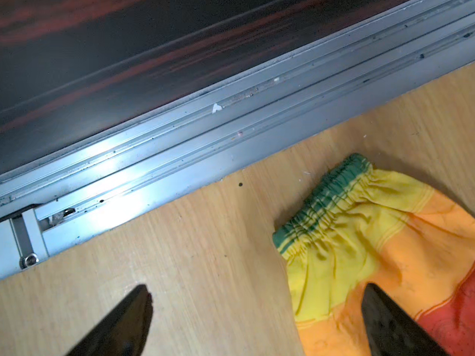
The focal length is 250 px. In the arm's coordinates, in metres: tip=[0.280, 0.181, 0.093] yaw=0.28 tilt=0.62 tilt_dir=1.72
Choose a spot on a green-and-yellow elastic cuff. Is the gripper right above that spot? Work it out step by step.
Green-and-yellow elastic cuff: pixel (321, 206)
Spot straight below the gripper: (233, 242)
Gap right in the picture ≈ 0.065 m
Gap up in the picture ≈ 0.025 m
Picture right, in the arm's axes = (cos(yaw), sin(yaw)) = (cos(0.28), sin(0.28)) = (0.961, 0.276)
Picture up, in the arm's axes = (-sin(yaw), cos(yaw)) = (-0.276, 0.961)
Move = gap right × picture right + gap up × picture up = 0.065 × (0.961, 0.276) + 0.025 × (-0.276, 0.961) = (0.056, 0.042) m
Target = tip + move = (0.280, 0.181) + (0.056, 0.042) = (0.336, 0.223) m
Distance to move = √(0.056² + 0.042²) = 0.070 m
Lined up (within 0.02 m)? 0.070 ≥ 0.02, so no
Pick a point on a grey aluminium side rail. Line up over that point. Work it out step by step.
Grey aluminium side rail: pixel (231, 121)
Spot straight below the gripper: (233, 242)
Gap right in the picture ≈ -0.001 m
Gap up in the picture ≈ 0.090 m
Picture right, in the arm's axes = (cos(yaw), sin(yaw)) = (cos(0.28), sin(0.28)) = (0.961, 0.276)
Picture up, in the arm's axes = (-sin(yaw), cos(yaw)) = (-0.276, 0.961)
Move = gap right × picture right + gap up × picture up = -0.001 × (0.961, 0.276) + 0.090 × (-0.276, 0.961) = (-0.026, 0.086) m
Target = tip + move = (0.280, 0.181) + (-0.026, 0.086) = (0.254, 0.267) m
Distance to move = √((-0.026)² + 0.086²) = 0.090 m
Lined up before moving (within 0.02 m)? 0.090 ≥ 0.02, so no
